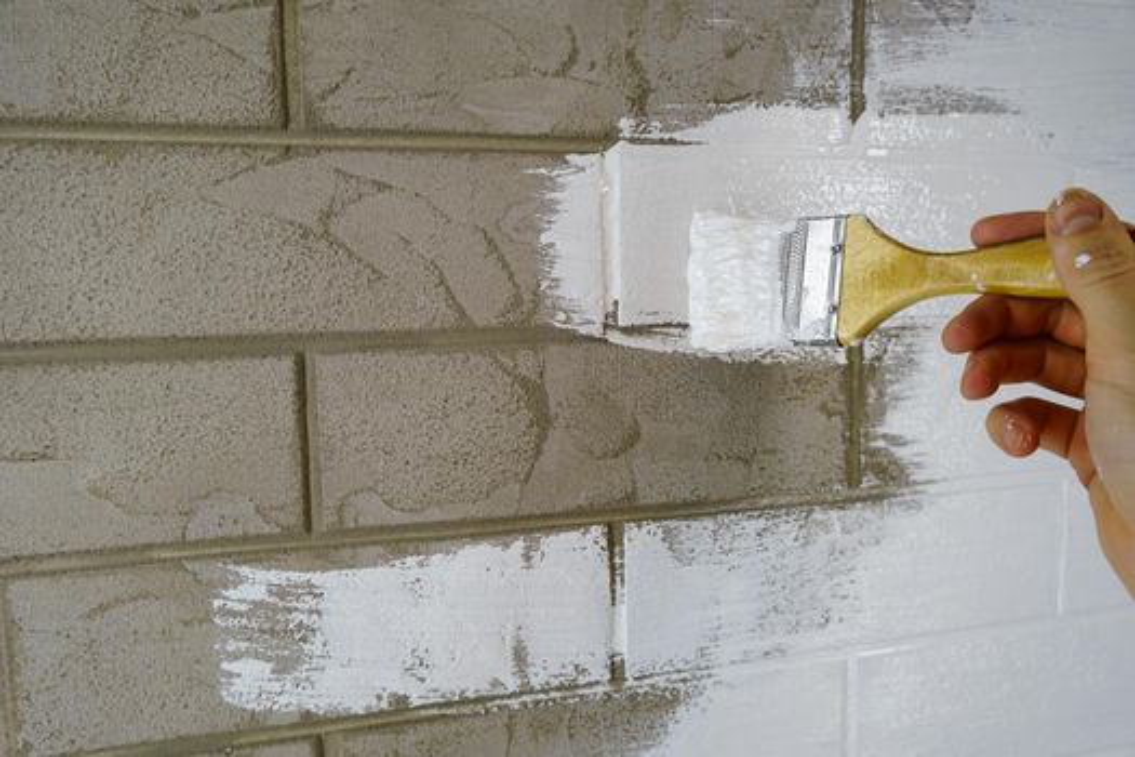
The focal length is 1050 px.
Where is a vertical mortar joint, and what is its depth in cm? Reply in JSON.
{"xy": [617, 602], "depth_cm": 46.2}
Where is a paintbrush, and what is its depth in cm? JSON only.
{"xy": [835, 277], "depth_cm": 40.2}
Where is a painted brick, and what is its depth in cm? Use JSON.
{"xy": [567, 431], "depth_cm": 45.1}
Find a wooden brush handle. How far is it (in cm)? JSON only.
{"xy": [928, 275], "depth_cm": 38.2}
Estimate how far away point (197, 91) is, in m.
0.41
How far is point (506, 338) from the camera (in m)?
0.44
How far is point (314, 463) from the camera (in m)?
0.43
